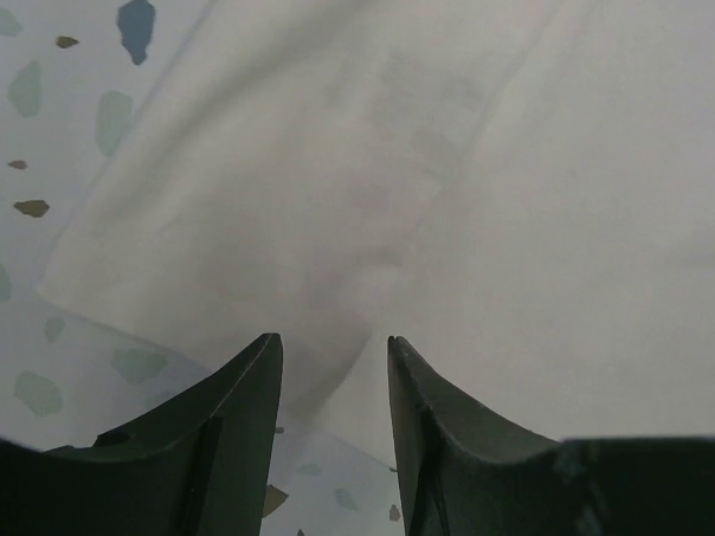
(1) For this image, determine the depth of point (7, 49). Round it.
Solution: Approximately 14 centimetres.
(2) Looking at this photo, what's the depth of point (356, 330)? Round it.
Solution: Somewhere near 18 centimetres.
(3) Estimate depth: point (98, 63). Round it.
Solution: The depth is 15 centimetres.
(4) Which of these two is further from the camera: point (586, 414), point (176, 162)?
Solution: That would be point (586, 414).
(5) Estimate, in the real 3D scene, the distance from point (367, 316) to point (586, 414). Round it.
Solution: Best guess: 11 centimetres.
(6) Judging from the image, how far is point (98, 63) from point (85, 338)? Round it.
Solution: ~9 centimetres
